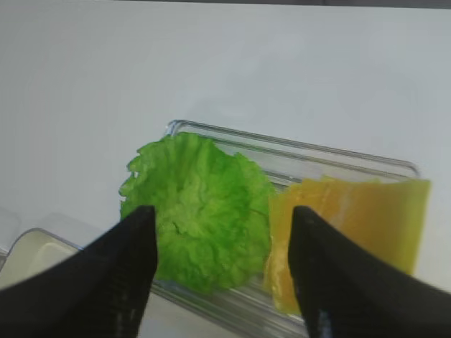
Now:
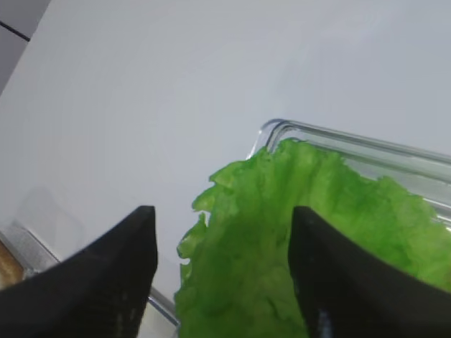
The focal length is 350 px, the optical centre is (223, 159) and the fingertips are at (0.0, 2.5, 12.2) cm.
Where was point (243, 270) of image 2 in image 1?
[157, 203]
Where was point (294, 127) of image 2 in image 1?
[187, 124]
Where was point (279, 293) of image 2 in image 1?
[179, 218]
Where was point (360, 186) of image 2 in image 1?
[224, 158]
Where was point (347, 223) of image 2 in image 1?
[217, 178]
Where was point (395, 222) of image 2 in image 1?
[242, 176]
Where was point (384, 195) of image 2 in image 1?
[236, 162]
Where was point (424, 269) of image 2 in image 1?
[255, 198]
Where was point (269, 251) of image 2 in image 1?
[173, 193]
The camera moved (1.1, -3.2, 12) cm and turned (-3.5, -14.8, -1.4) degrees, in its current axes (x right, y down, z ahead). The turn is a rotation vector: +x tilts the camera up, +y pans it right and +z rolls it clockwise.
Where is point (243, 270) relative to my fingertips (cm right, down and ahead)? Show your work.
Same point in image 1: (157, 203)
Lens distortion: small
With the camera's turn undone = (157, 203) rotated by (3.5, 14.8, 1.4) degrees = (248, 180)
Parallax in y = 180 - 270 = -90 px
Pixels from centre = 180 - 159 = 21 px
Depth = (focal length · move down - pixels from centre · move ahead) / parallax = (350 · (-3.2) - 21 · 12) / (-90) = (-1120 - 252) / (-90) = -1372 / (-90) = 15.2 cm
Right of the camera = (x - centre x) · depth / focal length = (243 - 223) · 15.2 / 350 = 0.9 cm
Down from the camera = (y - centre y) · depth / focal length = (270 - 159) · 15.2 / 350 = 4.8 cm
From the fingertips = (right, down, depth) - fingertips = (0.9, 4.8, 15.2) - (0.0, 2.5, 12.2) = (0.9, 2.3, 3.0) cm
If I closed now, would that point be between the fingertips? no
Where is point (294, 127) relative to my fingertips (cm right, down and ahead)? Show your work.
Same point in image 1: (187, 124)
Lens distortion: small
With the camera's turn undone = (187, 124) rotated by (3.5, 14.8, 1.4) degrees = (279, 102)
Parallax in y = 102 - 127 = -25 px
Pixels from centre = 102 - 159 = -57 px
Depth = (focal length · move down - pixels from centre · move ahead) / parallax = (350 · (-3.2) - (-57) · 12) / (-25) = (-1120 - (-684)) / (-25) = -436 / (-25) = 17.4 cm
Right of the camera = (x - centre x) · depth / focal length = (294 - 223) · 17.4 / 350 = 3.5 cm
Down from the camera = (y - centre y) · depth / focal length = (127 - 159) · 17.4 / 350 = -1.6 cm
From the fingertips = (right, down, depth) - fingertips = (3.5, -1.6, 17.4) - (0.0, 2.5, 12.2) = (3.5, -4.1, 5.2) cm
If I closed now, would that point be between the fingertips? no
